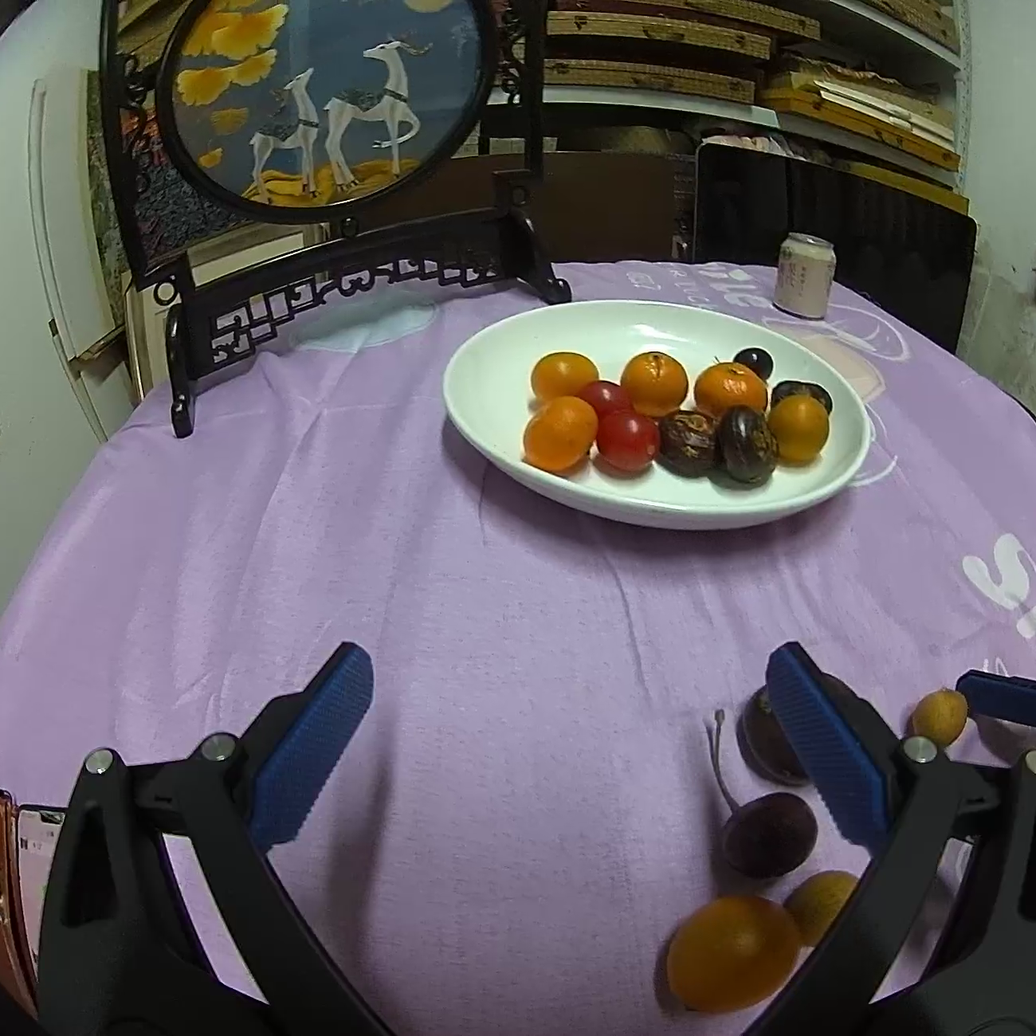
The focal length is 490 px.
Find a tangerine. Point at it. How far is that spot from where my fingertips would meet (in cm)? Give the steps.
Where the fingertips would meet: pixel (567, 633), depth ≈ 13.1 cm
Tangerine: pixel (560, 433), depth ≈ 22.9 cm
Forward = object depth − fingertip depth = 22.9 − 13.1 = 9.8 cm
Right of the fingertips ≈ -0.3 cm
Down from the fingertips ≈ -6.9 cm
Straight-line distance = √(forward² + right² + down²) = √(9.8² + (-0.3)² + (-6.9)²) = 12.0 cm
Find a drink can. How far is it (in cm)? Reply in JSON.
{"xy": [808, 260], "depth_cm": 42.7}
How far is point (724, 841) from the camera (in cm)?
11.2
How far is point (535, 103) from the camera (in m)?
0.358
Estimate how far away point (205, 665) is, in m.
0.161
